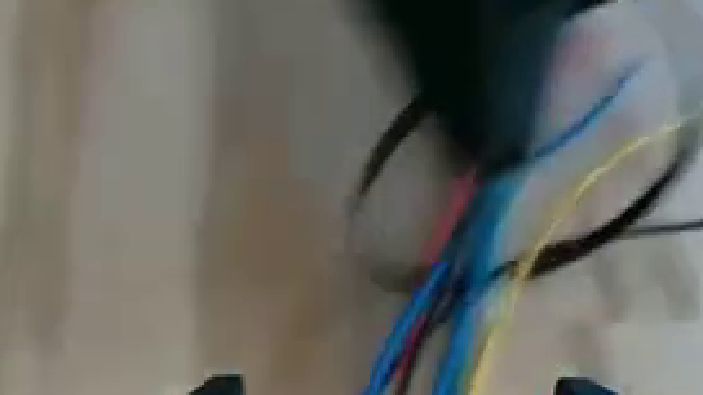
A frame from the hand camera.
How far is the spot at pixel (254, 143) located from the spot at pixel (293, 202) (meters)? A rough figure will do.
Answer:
0.02 m
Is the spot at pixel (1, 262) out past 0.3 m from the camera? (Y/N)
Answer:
N
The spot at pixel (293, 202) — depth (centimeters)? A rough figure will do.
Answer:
21 cm
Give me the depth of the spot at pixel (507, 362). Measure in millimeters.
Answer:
199 mm
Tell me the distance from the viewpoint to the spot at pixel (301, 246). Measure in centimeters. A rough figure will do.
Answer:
20 cm
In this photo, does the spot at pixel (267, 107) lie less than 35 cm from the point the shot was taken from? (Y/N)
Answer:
Y
